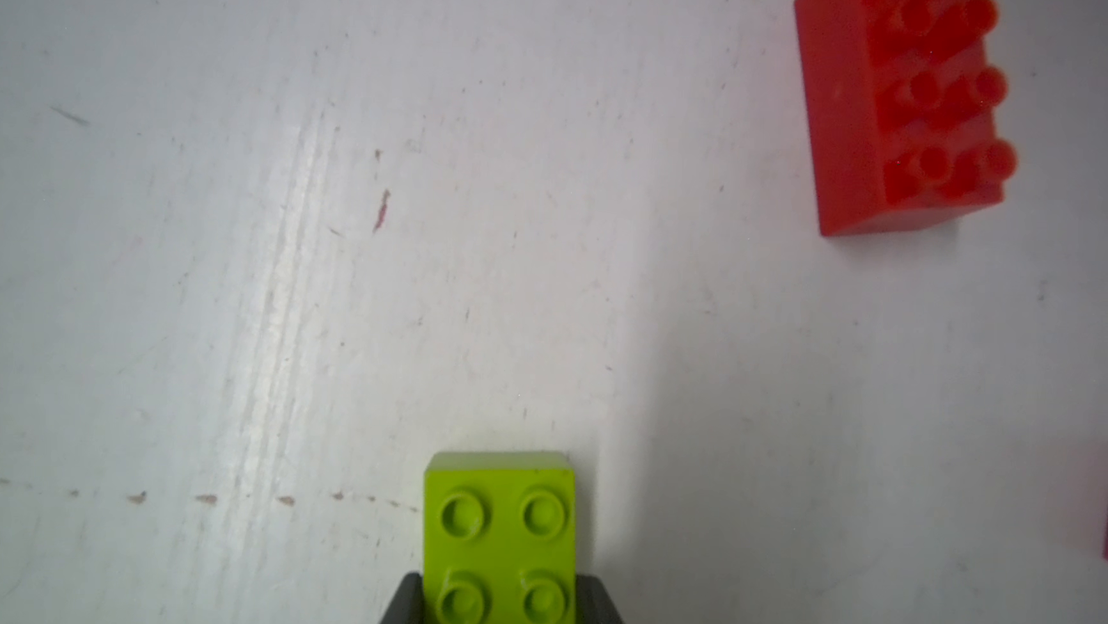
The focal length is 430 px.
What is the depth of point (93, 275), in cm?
10.5
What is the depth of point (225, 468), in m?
0.106
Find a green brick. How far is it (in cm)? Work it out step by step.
Pixel: (500, 500)
Endpoints: (424, 597), (574, 597)
Span in pixels = 574 − 424 = 150 px
True span ≈ 2.9 cm
Distance = focal length × true span ÷ span in pixels = 430 × 2.9 ÷ 150 = 8.3 cm
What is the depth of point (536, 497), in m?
0.085
